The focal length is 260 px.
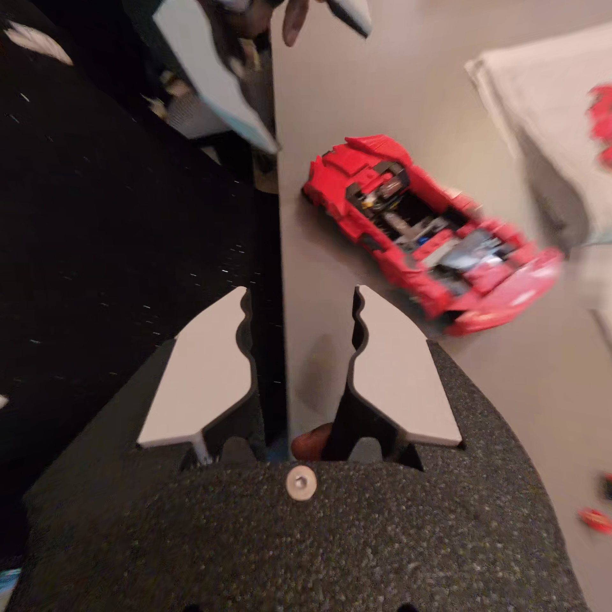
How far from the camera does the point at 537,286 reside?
0.450 ft

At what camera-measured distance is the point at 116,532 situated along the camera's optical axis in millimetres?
43

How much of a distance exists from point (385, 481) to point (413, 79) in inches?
12.21

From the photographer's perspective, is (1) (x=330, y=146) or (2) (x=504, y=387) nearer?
(2) (x=504, y=387)

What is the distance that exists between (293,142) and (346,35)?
0.468 ft

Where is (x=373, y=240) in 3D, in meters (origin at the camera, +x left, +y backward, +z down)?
(-0.044, -0.168, -0.043)

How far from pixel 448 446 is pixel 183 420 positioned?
6.5 cm

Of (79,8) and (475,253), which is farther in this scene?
(79,8)

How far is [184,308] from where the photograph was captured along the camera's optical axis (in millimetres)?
179

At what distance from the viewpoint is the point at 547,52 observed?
0.711ft

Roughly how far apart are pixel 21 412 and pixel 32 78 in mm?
183

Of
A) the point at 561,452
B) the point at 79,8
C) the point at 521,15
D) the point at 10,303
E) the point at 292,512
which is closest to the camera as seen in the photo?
the point at 292,512

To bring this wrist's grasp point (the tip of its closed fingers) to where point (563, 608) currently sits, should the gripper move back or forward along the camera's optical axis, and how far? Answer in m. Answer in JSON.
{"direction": "back", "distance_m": 0.105}

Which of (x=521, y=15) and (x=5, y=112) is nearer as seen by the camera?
(x=5, y=112)

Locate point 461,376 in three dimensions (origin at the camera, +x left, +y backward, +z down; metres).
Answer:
(-0.047, -0.078, 0.022)

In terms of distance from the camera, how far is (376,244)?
166mm

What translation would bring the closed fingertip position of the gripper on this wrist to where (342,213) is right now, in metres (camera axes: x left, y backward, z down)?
(-0.026, -0.030, -0.054)

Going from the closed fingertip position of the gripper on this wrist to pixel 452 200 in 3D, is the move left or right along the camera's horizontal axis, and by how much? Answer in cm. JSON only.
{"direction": "right", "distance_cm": 9.5}

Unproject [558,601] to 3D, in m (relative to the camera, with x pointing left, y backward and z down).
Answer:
(-0.039, -0.040, 0.046)

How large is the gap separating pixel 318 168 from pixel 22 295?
186 mm

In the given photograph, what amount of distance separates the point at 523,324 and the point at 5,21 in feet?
1.17

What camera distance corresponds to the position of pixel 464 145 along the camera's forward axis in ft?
0.67

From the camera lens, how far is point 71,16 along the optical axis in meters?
0.20

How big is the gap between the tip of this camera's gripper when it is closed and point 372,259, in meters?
0.07

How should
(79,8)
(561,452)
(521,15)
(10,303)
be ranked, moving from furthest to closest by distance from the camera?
1. (521,15)
2. (79,8)
3. (561,452)
4. (10,303)

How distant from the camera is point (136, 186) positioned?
0.578ft

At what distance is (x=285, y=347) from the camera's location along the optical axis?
17.8cm
